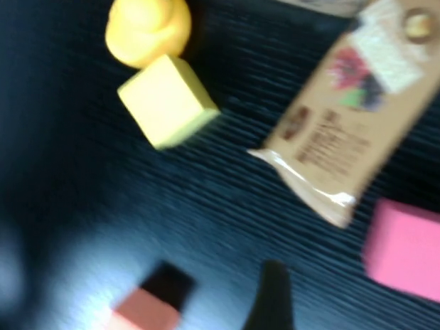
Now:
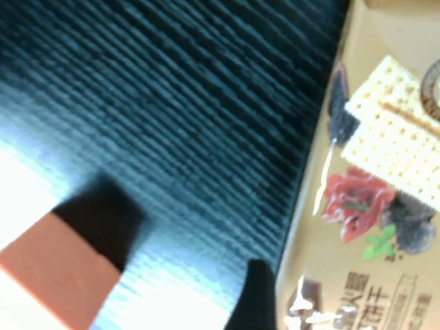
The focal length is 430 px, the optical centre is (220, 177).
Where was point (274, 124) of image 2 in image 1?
[226, 206]
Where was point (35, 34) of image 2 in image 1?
[108, 196]
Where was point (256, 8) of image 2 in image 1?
[200, 156]
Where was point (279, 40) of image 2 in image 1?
[215, 166]
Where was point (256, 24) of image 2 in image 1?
[202, 163]
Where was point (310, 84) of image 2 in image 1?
[236, 182]
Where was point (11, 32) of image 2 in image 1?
[97, 198]
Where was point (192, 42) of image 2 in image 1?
[176, 179]
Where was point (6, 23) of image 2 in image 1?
[94, 195]
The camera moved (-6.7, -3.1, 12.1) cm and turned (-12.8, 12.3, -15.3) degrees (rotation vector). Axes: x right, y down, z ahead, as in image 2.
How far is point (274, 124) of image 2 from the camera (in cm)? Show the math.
In image 1: (226, 206)
Lens distortion: small
Corrected for the turn = (226, 206) rotated by (12.8, -12.3, 15.3) degrees = (138, 98)
Parallax in x = 138 - 274 = -136 px
Pixels from centre = 138 - 220 = -82 px
Depth = (focal length × move right - pixels from centre × move ahead) / parallax = (430 × (-6.7) - (-82) × 12.1) / (-136) = (-2881 - (-992.2)) / (-136) = -1888.8 / (-136) = 13.9 cm
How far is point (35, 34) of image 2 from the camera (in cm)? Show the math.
In image 1: (108, 196)
Lens distortion: small
Corrected for the turn = (108, 196) rotated by (12.8, -12.3, 15.3) degrees = (11, 50)
Parallax in x = 11 - 35 = -24 px
Pixels from centre = 11 - 220 = -209 px
Depth = (focal length × move right - pixels from centre × move ahead) / parallax = (430 × (-6.7) - (-209) × 12.1) / (-24) = (-2881 - (-2528.9)) / (-24) = -352.1 / (-24) = 14.7 cm
